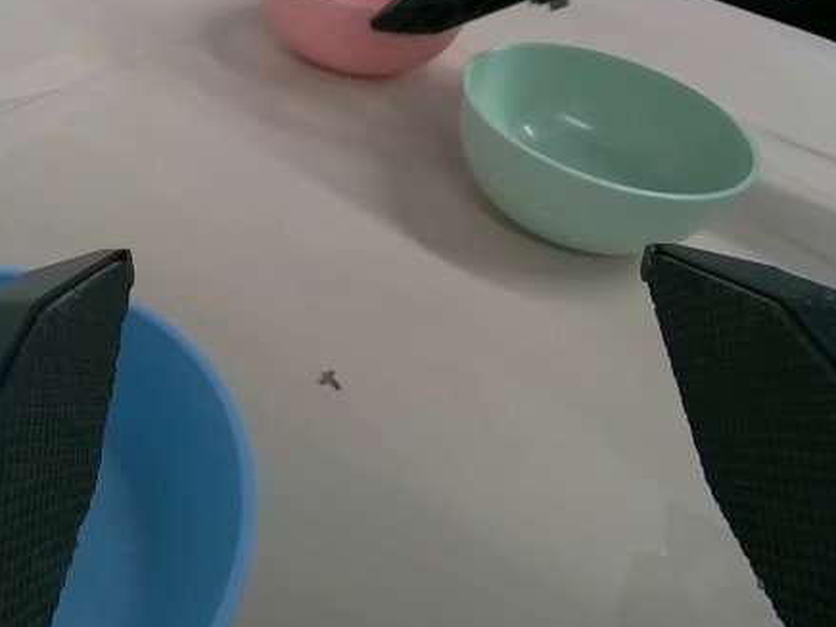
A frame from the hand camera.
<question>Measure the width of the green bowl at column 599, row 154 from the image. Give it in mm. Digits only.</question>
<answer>110</answer>
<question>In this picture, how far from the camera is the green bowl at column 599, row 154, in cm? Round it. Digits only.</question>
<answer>37</answer>
